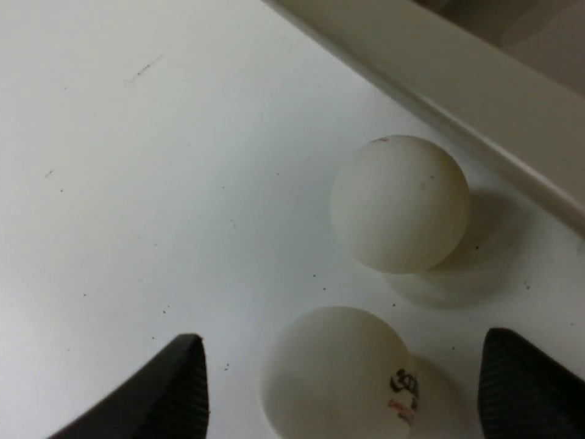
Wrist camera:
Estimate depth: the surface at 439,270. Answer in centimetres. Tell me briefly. 16.6cm or so.
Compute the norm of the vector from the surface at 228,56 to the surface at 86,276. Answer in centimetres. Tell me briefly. Looks like 12.1cm.
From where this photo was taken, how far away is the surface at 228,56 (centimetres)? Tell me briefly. The camera is 27.1cm from the surface at 228,56.
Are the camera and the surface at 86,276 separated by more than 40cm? No.
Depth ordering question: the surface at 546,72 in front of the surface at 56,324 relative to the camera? Yes.
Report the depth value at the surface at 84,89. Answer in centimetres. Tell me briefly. The camera is 30.8cm from the surface at 84,89.
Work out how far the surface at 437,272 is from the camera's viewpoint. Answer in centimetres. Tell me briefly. It's roughly 16.6cm from the lens.
